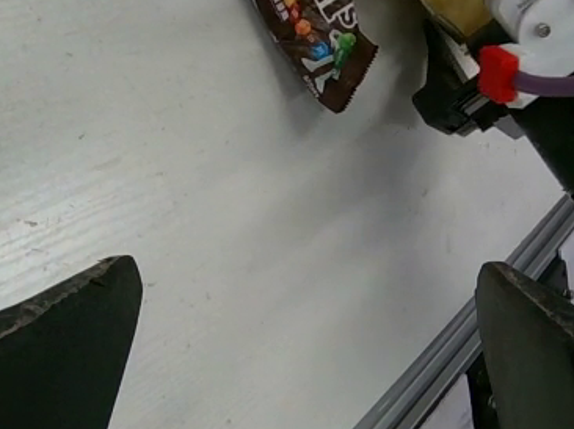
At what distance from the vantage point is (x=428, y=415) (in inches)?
17.16

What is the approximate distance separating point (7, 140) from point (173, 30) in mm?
83

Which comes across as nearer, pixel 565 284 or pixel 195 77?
pixel 195 77

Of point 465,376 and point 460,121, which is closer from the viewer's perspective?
point 460,121

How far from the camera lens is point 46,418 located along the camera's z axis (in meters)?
0.106

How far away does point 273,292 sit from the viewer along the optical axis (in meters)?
0.316

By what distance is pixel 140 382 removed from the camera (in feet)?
0.861

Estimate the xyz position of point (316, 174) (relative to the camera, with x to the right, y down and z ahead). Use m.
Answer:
(0.016, -0.022, 0.333)

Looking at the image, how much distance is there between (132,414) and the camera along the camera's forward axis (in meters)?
0.261

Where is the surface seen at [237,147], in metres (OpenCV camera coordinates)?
(-0.023, -0.031, 0.291)

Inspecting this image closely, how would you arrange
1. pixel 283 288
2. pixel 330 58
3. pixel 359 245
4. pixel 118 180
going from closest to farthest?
pixel 118 180, pixel 330 58, pixel 283 288, pixel 359 245

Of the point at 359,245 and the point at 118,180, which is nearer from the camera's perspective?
the point at 118,180

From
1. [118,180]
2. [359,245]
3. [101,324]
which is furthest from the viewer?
[359,245]

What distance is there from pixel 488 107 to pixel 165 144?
0.156m

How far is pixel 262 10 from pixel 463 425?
35.4cm

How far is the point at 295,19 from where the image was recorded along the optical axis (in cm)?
28.8

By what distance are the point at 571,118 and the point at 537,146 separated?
1.05 inches

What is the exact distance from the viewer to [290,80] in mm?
313

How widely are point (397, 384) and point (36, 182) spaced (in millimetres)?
275

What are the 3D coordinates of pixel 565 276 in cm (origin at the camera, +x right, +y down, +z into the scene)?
(28.2, 6.3, 60.5)

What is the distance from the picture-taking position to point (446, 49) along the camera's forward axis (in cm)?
36.1

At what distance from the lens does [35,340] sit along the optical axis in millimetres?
102

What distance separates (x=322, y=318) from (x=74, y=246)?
15.4 cm
